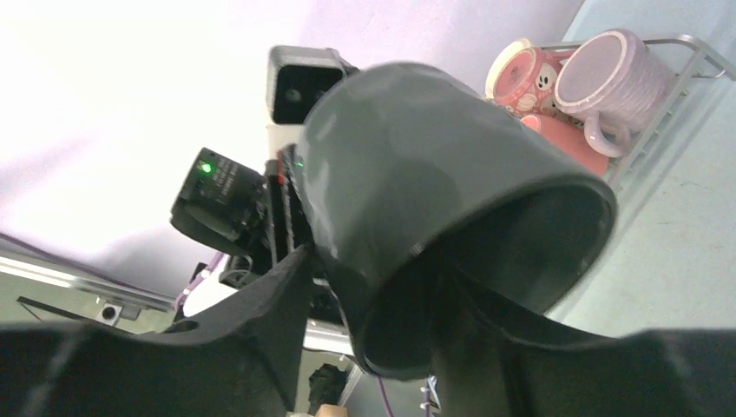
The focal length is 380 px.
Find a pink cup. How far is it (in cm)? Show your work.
Position in the image: (563, 135)
Endpoints: (534, 114), (608, 166)
Span in the image = √((608 - 534)² + (166 - 114)²) = 90 px
Real span ≈ 10.9 cm
Depth = focal length · real span / span in the image = 380 · 10.9 / 90 = 46.0 cm
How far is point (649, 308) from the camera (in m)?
0.397
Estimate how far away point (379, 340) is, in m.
0.130
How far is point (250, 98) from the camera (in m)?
0.703
